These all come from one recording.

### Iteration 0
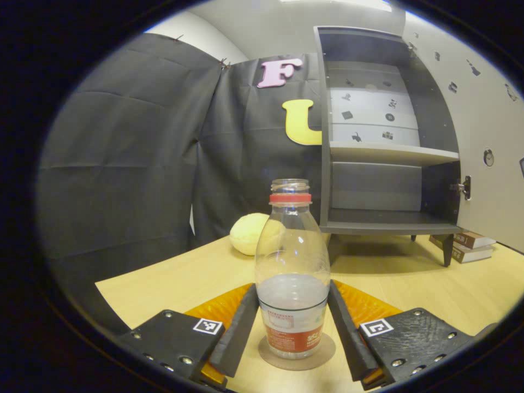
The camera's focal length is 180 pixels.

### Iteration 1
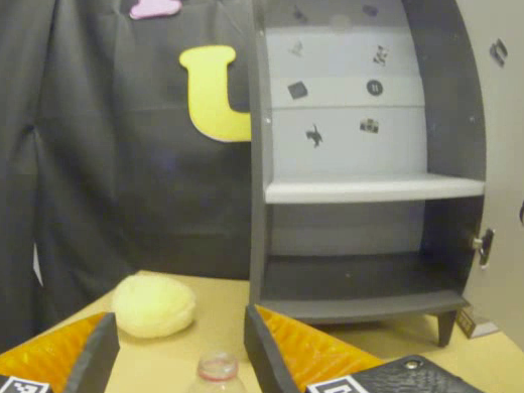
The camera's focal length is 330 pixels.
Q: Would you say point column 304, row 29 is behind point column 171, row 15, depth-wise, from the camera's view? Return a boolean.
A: false
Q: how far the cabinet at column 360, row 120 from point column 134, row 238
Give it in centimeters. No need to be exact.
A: 78
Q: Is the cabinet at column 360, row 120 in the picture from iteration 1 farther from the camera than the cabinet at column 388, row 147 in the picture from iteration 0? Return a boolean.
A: true
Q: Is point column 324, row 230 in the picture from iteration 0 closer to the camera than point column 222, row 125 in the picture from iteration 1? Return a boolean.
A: true
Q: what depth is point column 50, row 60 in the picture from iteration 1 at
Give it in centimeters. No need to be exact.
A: 87
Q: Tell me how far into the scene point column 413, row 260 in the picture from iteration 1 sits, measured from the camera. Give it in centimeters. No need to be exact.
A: 68
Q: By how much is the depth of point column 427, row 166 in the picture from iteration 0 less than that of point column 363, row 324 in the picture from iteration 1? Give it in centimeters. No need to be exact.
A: 26
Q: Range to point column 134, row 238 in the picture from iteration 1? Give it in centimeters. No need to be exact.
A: 99
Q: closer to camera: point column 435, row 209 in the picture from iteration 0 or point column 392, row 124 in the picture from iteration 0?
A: point column 435, row 209 in the picture from iteration 0
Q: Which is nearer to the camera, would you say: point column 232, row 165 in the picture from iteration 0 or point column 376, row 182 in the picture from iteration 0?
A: point column 376, row 182 in the picture from iteration 0
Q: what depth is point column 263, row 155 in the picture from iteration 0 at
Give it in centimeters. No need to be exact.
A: 93
